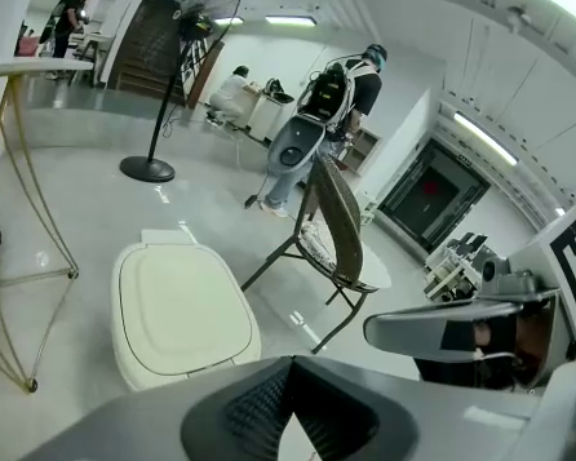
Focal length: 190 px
Which sits further from the lens, the point at (243, 221) or the point at (417, 204)?
A. the point at (243, 221) B. the point at (417, 204)
B
Find the distance between the point at (234, 244) and the camera.
A. 211 centimetres B. 114 centimetres
B
Depth of the point at (193, 302) from the viewer?
A. 18 centimetres B. 27 centimetres
B
Any idea how far the point at (243, 221) is from the point at (203, 262)?
A. 63 centimetres B. 109 centimetres
B
